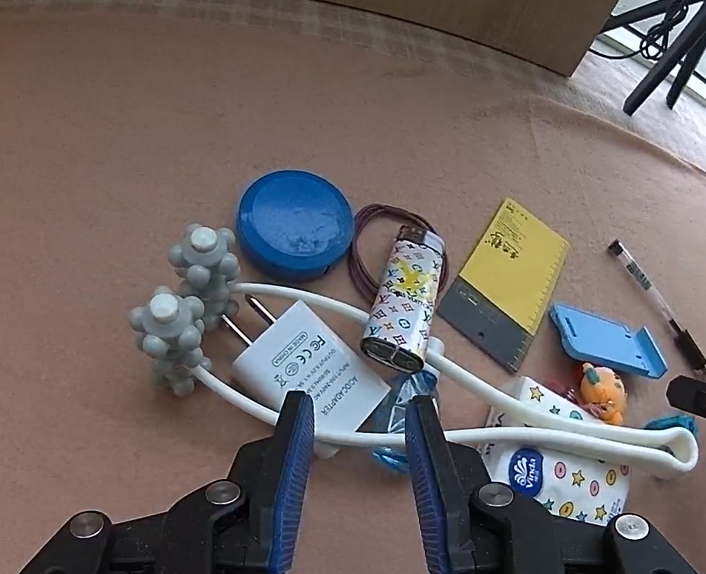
Where along the depth axis is point (453,164), counting from the camera?
A) 66 cm B) 15 cm C) 40 cm D) 25 cm

D

If I'm looking through this camera, how far away is point (516,124)?
A) 17 cm B) 10 cm C) 28 cm

C

Estimate depth: point (577,109).
A) 45 cm B) 31 cm

B

As seen in the photo, which lies farther from the camera: point (338,138) or point (110,125)?
A) point (338,138) B) point (110,125)

A

Estimate how far from the lens point (605,379) is.
A) 18 cm B) 37 cm C) 77 cm

A

Camera-to-point (80,254) range?
A) 74 cm B) 27 cm C) 16 cm D) 45 cm

C

What's the distance between point (338,138) and point (605,379)?
A) 28 cm B) 18 cm C) 7 cm D) 11 cm

B

